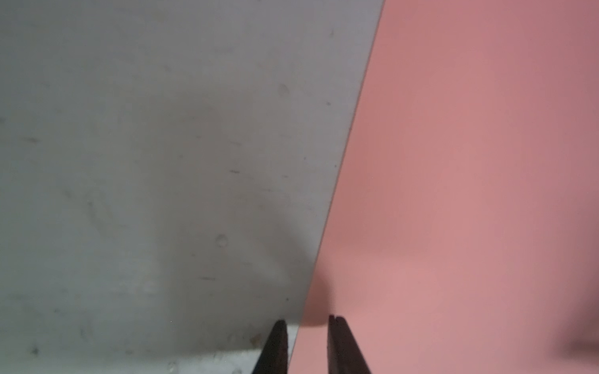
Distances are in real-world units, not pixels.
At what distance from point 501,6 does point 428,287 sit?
0.309ft

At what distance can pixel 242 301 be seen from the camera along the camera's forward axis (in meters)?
0.088

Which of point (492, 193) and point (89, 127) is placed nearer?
point (89, 127)

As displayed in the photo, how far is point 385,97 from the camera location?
0.079 m

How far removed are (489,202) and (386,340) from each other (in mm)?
65

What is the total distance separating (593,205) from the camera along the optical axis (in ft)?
0.369

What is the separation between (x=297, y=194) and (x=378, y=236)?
0.110ft

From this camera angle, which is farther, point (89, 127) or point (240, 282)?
point (240, 282)

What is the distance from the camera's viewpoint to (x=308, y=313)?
95mm

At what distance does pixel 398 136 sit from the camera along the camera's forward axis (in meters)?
0.083

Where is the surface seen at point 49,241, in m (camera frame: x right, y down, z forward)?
(-0.062, 0.013, 0.070)

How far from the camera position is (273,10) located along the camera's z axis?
0.067m

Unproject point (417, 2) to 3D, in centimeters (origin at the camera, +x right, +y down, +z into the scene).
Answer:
(3.4, -4.9, 7.3)

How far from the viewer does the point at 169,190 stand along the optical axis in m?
0.073

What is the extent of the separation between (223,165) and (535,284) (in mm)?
145

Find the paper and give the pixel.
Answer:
(472, 151)

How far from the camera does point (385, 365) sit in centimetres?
11.2

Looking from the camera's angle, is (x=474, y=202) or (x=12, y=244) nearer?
(x=12, y=244)
